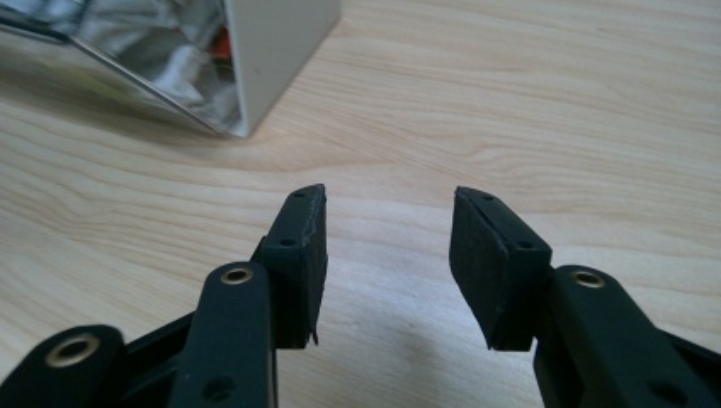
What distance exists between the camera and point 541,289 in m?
0.074

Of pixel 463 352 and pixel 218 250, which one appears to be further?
pixel 218 250

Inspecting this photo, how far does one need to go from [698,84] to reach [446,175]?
0.539ft

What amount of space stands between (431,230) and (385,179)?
3.3 centimetres

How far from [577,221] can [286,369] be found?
131mm

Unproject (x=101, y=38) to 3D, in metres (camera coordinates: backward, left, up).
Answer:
(-0.141, 0.099, 0.064)

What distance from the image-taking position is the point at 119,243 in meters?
0.152

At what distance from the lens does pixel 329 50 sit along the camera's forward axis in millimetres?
227

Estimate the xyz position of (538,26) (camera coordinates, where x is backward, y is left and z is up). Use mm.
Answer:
(-242, -118, 118)

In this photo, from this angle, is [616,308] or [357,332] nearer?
[616,308]

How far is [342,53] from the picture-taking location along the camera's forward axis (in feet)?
0.740

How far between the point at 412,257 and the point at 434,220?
21 mm

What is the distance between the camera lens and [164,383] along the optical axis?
0.199 ft

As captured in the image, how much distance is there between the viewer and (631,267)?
0.145 m

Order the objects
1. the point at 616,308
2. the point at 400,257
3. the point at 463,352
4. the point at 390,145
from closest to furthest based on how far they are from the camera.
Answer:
the point at 616,308 → the point at 463,352 → the point at 400,257 → the point at 390,145

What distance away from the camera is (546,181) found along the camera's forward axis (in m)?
0.169

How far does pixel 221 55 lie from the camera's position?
165 millimetres

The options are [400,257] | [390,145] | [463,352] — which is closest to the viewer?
[463,352]

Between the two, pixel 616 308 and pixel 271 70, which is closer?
pixel 616 308

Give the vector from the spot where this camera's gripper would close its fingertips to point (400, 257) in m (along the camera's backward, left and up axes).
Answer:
(-0.035, -0.008, -0.013)

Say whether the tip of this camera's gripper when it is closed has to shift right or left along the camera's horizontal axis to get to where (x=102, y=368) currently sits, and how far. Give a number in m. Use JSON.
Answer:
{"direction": "left", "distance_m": 0.046}

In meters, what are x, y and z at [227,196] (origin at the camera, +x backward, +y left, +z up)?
(-0.165, 0.059, 0.004)

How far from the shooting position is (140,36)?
148 millimetres

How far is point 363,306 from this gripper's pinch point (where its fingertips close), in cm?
3.9

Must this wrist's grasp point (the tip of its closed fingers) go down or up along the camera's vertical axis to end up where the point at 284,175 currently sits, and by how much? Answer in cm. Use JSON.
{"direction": "up", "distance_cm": 2.2}

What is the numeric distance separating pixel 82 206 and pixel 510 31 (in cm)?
26.0

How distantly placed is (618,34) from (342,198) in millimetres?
217
